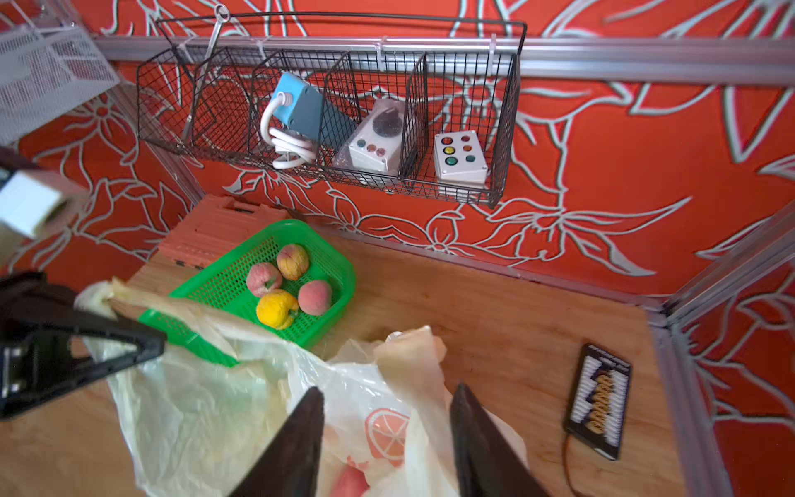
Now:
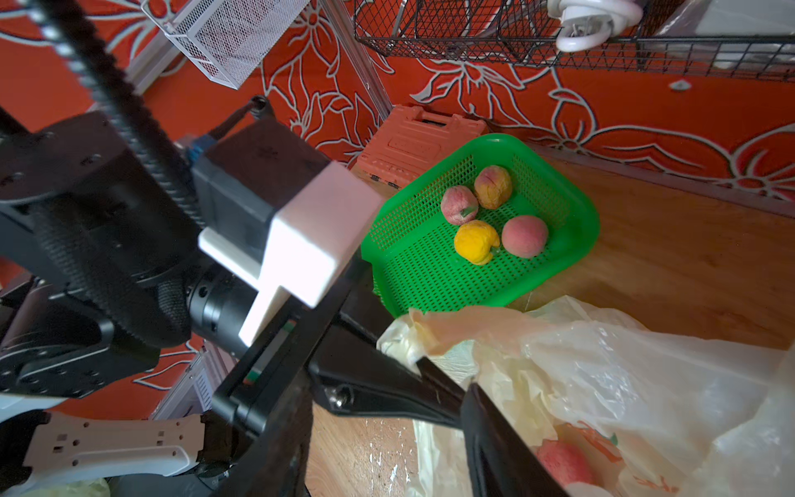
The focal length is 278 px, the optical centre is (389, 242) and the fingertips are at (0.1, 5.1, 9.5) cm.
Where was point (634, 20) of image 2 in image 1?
[312, 157]
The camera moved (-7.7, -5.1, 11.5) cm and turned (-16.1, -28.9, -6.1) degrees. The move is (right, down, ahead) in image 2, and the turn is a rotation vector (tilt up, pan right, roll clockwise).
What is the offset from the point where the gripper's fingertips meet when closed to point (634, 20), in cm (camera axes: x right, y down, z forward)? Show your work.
Same point in image 1: (312, 157)
Lens distortion: small
Without the rotation = (312, 157) rotated by (16.1, 28.9, 6.1) degrees = (471, 59)
Shift in x = 471 - 634 = -163 px
Pixels from centre = 471 - 389 = 82 px
Depth = (focal length * move right - pixels from centre * move ahead) / shift = (278 * (-7.7) - 82 * 11.5) / (-163) = (-2140.6 - 943) / (-163) = -3083.6 / (-163) = 18.9 cm
Right of the camera ~ 16.8 cm
Down from the camera ~ -14.1 cm
From the fingertips = (right, down, depth) - fingertips = (16.8, -14.1, 18.9) - (0.1, 5.1, 9.5) = (16.7, -19.2, 9.4) cm
Between the fingers? no
